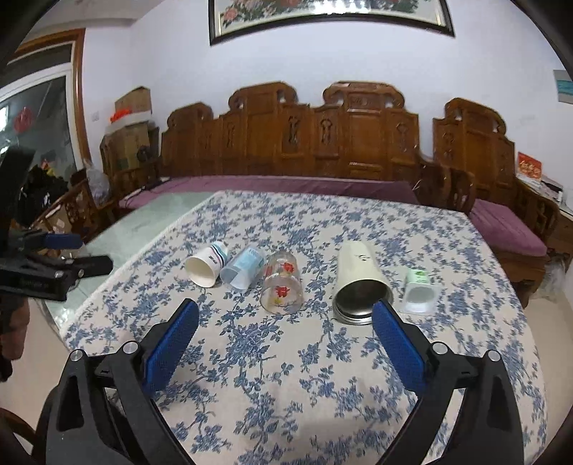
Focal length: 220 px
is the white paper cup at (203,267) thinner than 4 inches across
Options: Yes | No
Yes
